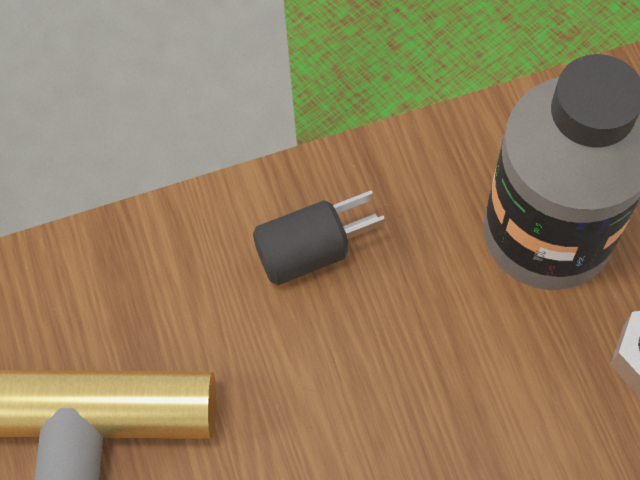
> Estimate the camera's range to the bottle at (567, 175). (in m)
0.413
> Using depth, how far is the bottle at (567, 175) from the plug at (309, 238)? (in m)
0.113
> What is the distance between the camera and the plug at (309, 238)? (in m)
0.474
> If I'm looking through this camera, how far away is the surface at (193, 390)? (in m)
0.449
